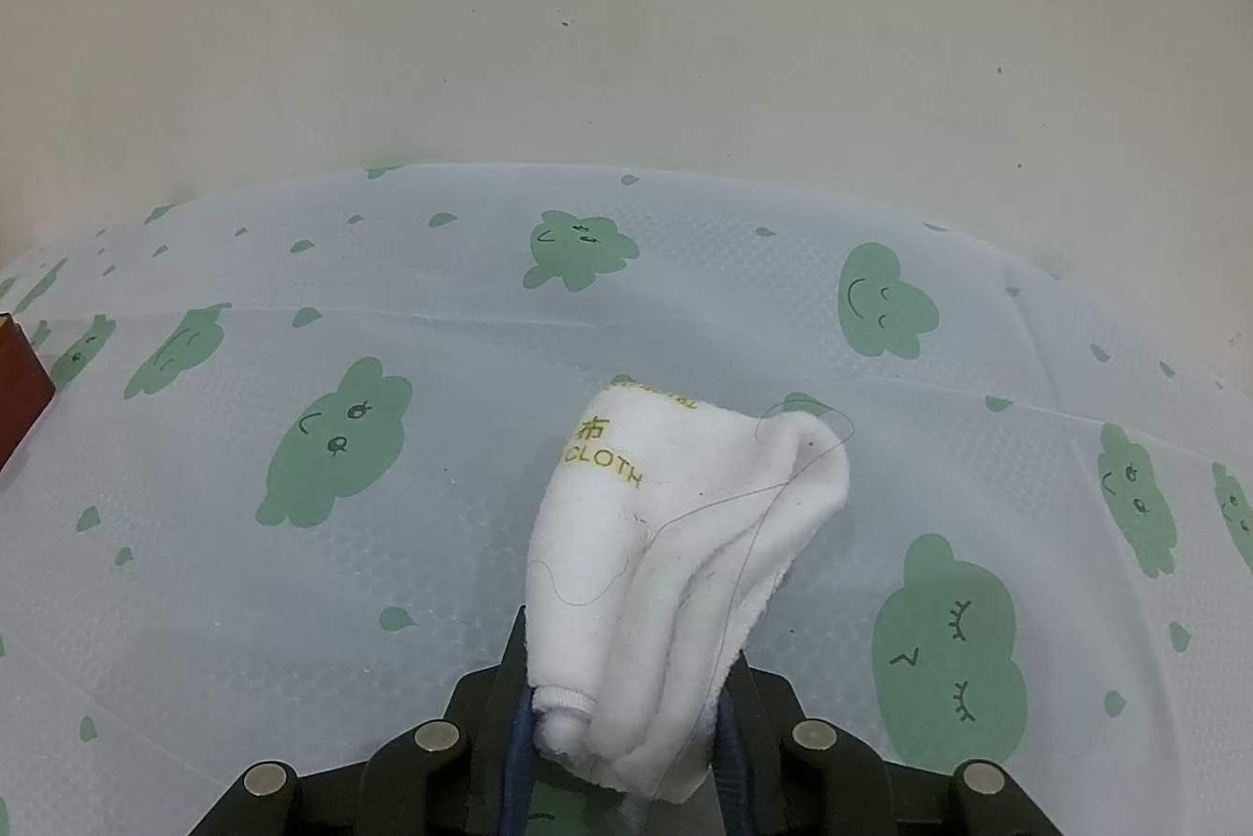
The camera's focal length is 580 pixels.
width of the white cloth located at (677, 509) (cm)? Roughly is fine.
Roughly 4cm
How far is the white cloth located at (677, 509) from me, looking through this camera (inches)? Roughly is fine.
Roughly 4in
